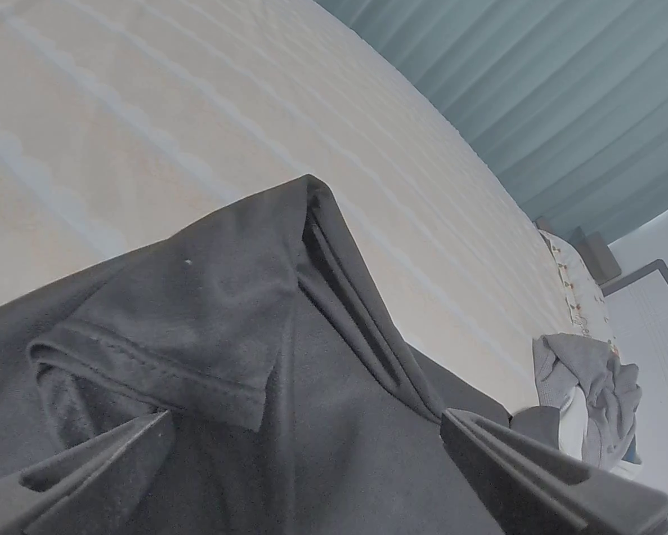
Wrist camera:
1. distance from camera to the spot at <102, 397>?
I'd estimate 7.9cm.
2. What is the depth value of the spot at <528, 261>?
Around 65.0cm.
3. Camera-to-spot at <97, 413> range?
The depth is 7.5cm.
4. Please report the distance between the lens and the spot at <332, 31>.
63.2cm from the camera.
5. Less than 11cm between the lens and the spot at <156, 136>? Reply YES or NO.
NO.
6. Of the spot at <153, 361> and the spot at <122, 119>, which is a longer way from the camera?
The more distant is the spot at <122, 119>.
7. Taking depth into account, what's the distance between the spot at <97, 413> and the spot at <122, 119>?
Approximately 16.5cm.
